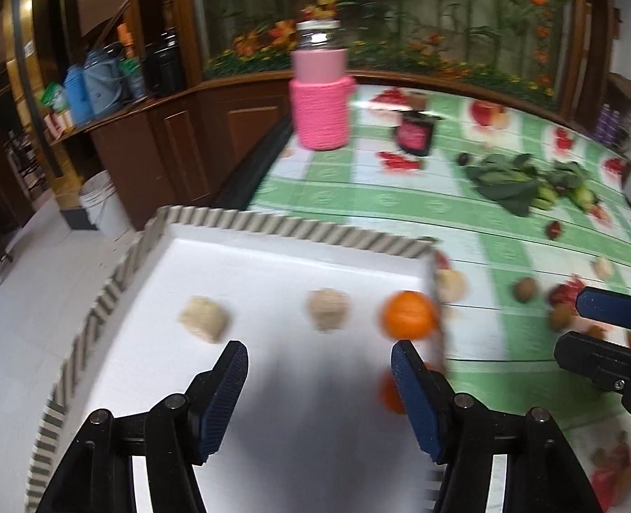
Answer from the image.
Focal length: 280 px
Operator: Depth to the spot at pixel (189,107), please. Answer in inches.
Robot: 41.7in.
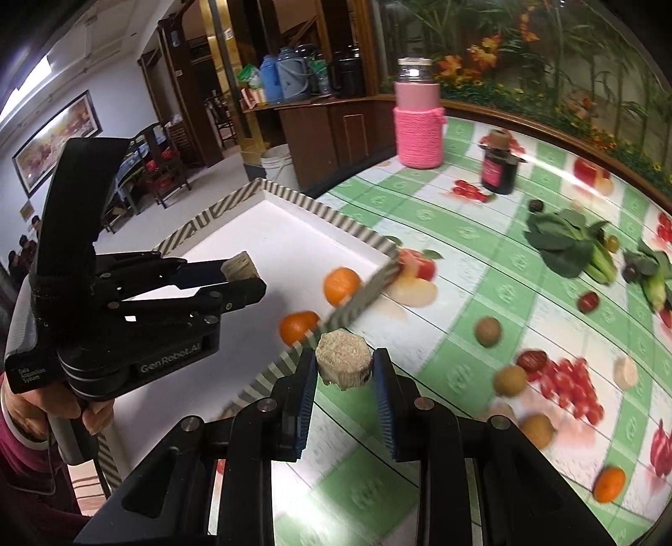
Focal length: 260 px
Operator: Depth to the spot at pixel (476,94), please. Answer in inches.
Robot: 30.4in.
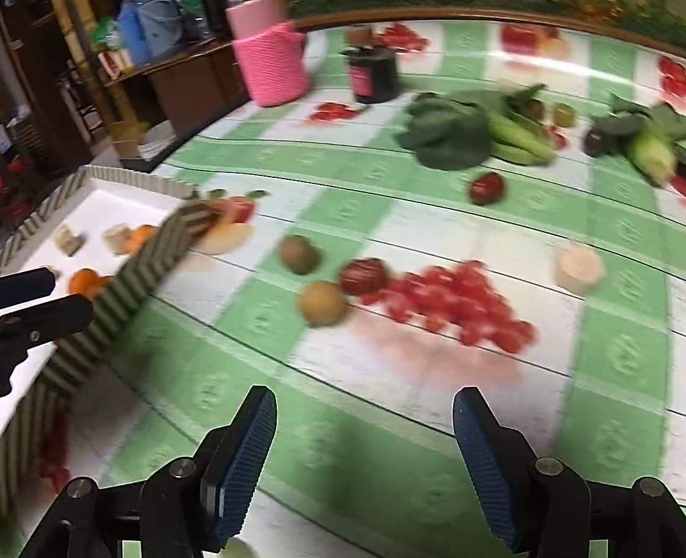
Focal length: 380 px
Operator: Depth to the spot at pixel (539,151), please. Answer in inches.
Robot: 9.6in.
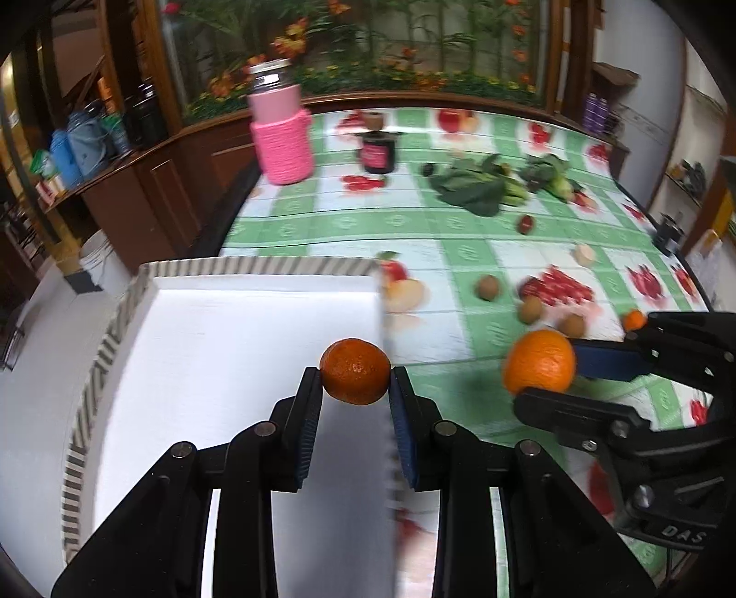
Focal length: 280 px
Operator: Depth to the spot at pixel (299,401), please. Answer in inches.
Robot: 3.7in.
